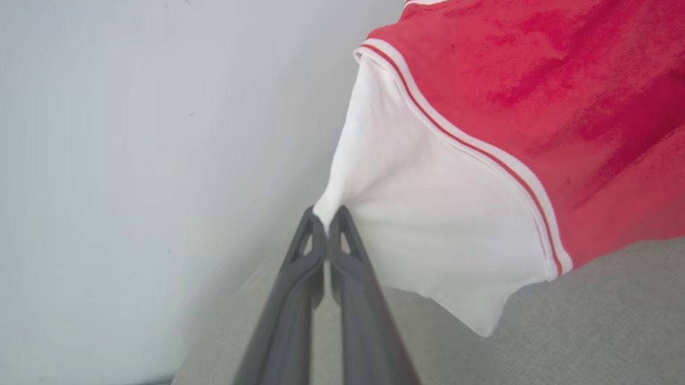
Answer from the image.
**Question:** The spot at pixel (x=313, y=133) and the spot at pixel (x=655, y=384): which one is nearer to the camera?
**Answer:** the spot at pixel (x=655, y=384)

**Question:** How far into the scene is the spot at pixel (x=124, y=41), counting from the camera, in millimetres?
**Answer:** about 317mm

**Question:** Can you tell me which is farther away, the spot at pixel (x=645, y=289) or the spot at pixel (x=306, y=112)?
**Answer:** the spot at pixel (x=306, y=112)

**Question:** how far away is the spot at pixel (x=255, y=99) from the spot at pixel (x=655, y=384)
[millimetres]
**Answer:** about 507mm

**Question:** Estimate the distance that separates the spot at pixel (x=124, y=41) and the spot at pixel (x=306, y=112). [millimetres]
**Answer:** about 248mm

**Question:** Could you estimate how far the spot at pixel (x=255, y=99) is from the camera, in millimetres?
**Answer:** about 434mm

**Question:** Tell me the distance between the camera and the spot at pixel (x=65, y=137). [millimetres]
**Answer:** about 340mm

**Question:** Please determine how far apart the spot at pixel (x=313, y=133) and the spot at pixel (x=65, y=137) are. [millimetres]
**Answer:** about 329mm

